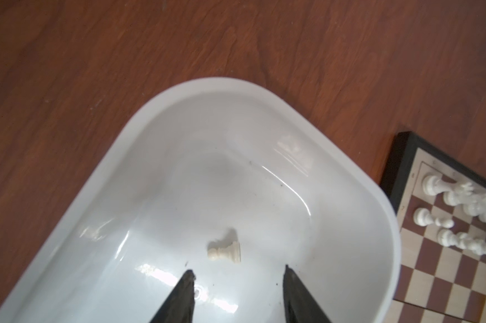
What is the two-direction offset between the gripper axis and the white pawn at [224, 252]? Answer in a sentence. The gripper should go 1.1 cm left and 3.3 cm down.
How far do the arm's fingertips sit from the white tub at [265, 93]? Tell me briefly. Around 8.6 cm, I'd say.
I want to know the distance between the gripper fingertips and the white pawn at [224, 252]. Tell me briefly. 5.7 cm in a straight line.
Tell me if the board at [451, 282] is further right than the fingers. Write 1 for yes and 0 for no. 1
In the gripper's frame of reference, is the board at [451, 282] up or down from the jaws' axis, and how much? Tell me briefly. 9.9 cm down in the tool frame.
